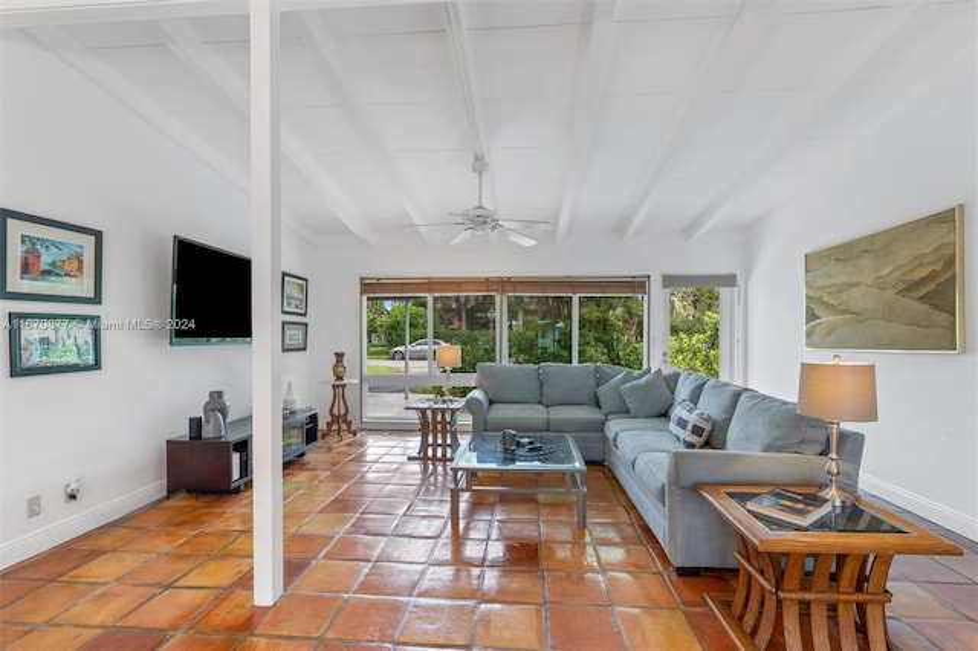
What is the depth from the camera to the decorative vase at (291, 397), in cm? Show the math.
Edge pixels: (291, 381), (290, 413)
True size parallel to the image plane ≈ 33.0 cm
Size in the image = sqrt((291 - 290)^2 + (413 - 381)^2) = 32 px
Focal length ≈ 470 px
Depth = focal length * true size / size in the image = 470 * 33.0 / 32 = 484.7 cm
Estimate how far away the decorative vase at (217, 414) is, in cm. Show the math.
Edge pixels: (215, 389), (215, 439)
True size parallel to the image plane ≈ 38.5 cm
Size in the image = 439 - 389 = 50 px
Depth = focal length * true size / size in the image = 470 * 38.5 / 50 = 361.9 cm
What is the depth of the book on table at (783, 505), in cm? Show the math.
Edge pixels: (746, 502), (830, 512)
True size parallel to the image plane ≈ 35.0 cm
Size in the image = sqrt((830 - 746)^2 + (512 - 502)^2) = 85 px
Depth = focal length * true size / size in the image = 470 * 35.0 / 85 = 193.5 cm
